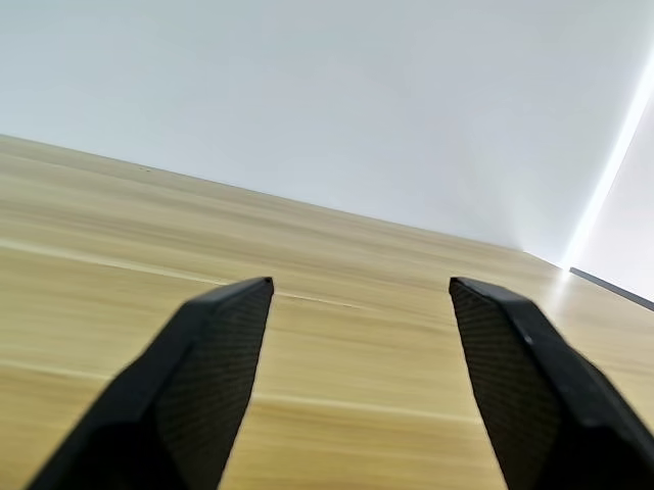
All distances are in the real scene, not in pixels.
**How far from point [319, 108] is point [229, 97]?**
15.2 centimeters

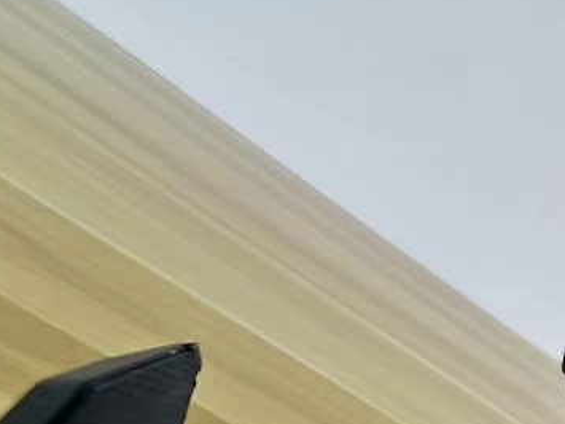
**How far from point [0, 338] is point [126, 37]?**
43.8 centimeters

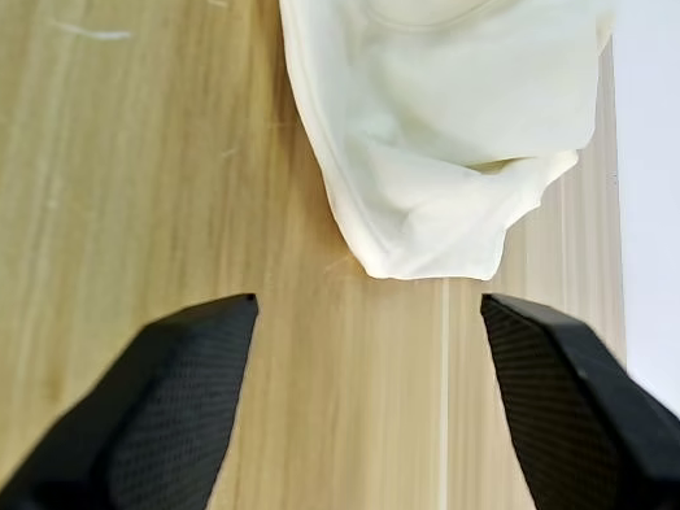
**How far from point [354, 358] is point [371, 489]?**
6.5 centimeters

